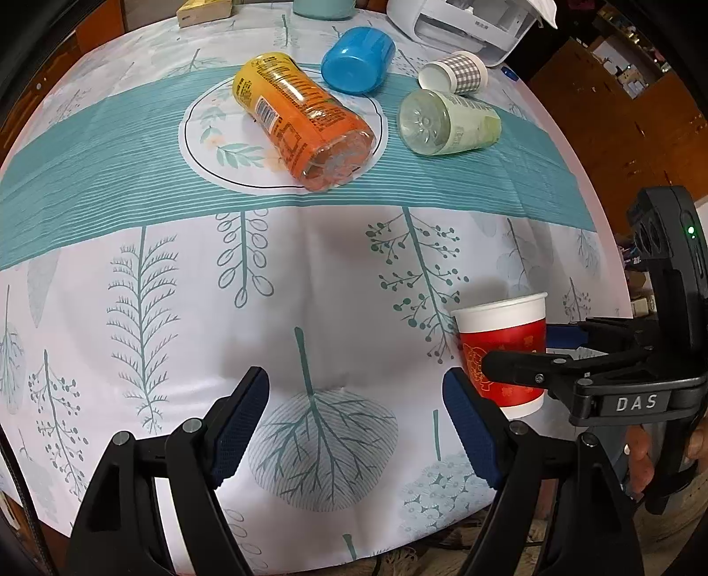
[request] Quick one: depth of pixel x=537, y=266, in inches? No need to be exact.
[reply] Roughly 10 in
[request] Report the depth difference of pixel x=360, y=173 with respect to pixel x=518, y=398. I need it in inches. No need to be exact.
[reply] Roughly 3 in
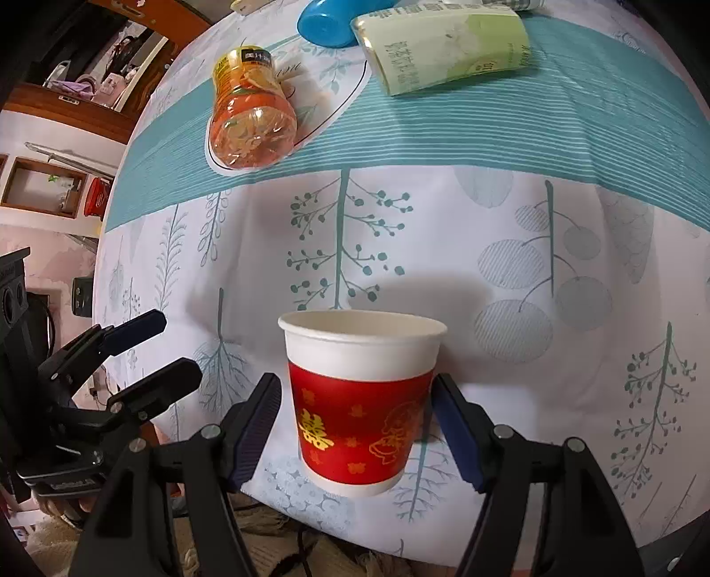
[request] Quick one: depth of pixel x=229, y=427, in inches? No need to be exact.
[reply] Roughly 3 in
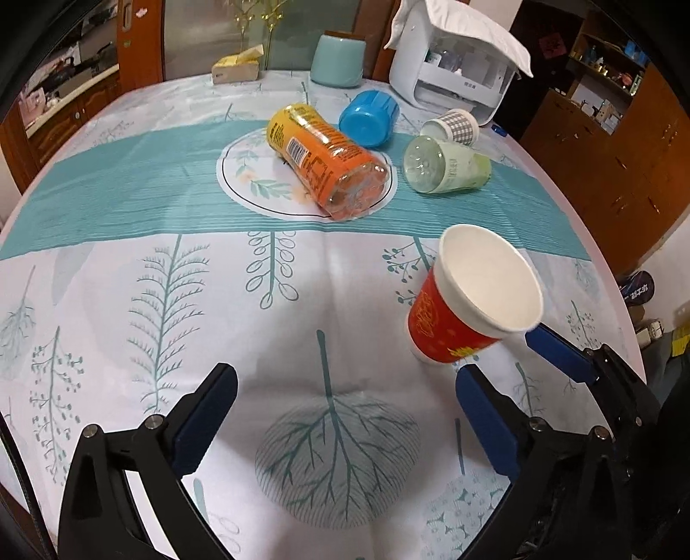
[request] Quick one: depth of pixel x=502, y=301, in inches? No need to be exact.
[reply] Roughly 5 in
